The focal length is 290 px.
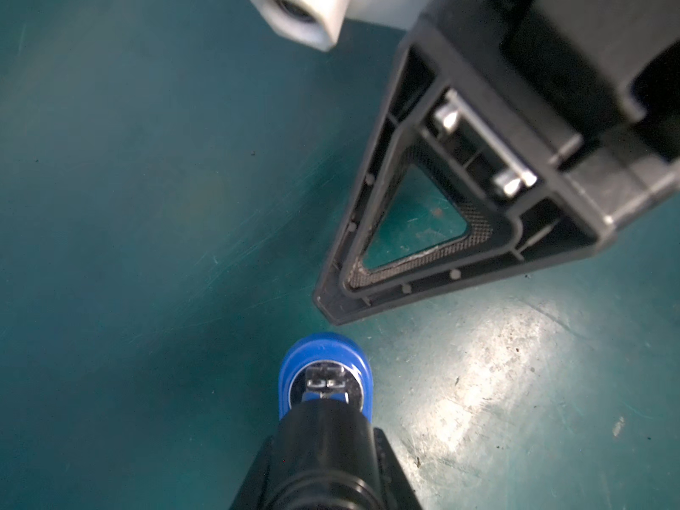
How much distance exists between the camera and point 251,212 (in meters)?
0.186

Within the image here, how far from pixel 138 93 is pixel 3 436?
225mm

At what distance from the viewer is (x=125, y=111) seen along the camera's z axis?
0.192 metres

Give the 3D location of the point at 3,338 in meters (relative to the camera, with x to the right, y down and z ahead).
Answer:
(-0.218, 0.050, 0.167)

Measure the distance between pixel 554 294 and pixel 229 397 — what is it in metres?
0.212

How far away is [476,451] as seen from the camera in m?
0.172

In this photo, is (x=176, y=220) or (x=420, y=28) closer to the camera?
(x=420, y=28)

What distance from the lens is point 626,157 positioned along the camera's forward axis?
0.229ft

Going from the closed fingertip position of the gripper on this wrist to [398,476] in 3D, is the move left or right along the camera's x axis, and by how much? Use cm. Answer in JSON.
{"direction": "right", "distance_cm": 2.2}

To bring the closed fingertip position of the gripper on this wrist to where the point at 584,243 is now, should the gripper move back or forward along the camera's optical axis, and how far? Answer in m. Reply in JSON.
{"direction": "back", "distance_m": 0.018}

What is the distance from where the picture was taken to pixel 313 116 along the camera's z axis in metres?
0.197

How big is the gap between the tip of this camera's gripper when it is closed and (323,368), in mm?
21

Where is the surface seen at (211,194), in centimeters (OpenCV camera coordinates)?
(-8.6, -3.6, 18.6)

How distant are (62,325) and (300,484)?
203mm

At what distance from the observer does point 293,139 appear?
194 mm

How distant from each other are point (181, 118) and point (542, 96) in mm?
204

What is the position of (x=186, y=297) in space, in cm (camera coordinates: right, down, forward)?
(-9.9, 2.6, 17.6)

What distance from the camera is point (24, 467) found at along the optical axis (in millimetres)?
157

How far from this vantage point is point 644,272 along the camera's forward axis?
19.2 cm

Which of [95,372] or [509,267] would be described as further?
[95,372]

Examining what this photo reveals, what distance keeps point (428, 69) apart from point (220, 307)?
158mm

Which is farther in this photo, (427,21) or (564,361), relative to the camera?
(564,361)

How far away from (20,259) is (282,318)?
17.8 centimetres

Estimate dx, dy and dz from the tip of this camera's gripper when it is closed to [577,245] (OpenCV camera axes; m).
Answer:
(0.064, -0.058, -0.017)

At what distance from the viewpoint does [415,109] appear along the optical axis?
0.080 meters
